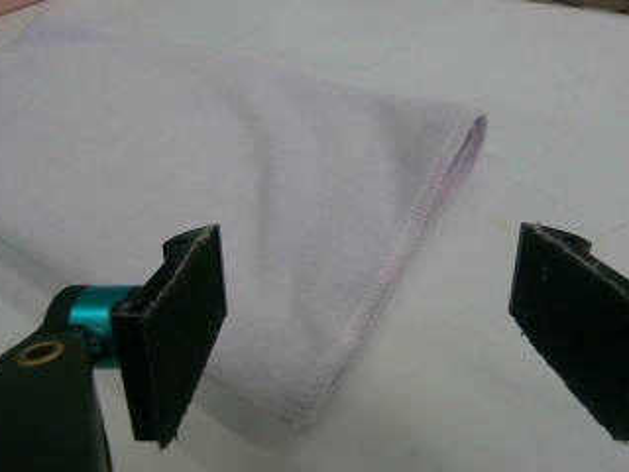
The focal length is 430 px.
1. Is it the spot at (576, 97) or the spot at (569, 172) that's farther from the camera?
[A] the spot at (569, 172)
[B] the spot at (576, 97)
[B] the spot at (576, 97)
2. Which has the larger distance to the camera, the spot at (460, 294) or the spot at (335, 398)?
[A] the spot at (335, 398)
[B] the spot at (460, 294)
[B] the spot at (460, 294)
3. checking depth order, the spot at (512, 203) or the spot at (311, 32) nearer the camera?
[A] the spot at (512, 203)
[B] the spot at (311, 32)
[A] the spot at (512, 203)
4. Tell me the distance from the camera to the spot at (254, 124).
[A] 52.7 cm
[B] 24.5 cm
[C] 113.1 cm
[B] 24.5 cm
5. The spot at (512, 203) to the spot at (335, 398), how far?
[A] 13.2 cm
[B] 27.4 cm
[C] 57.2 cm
[A] 13.2 cm
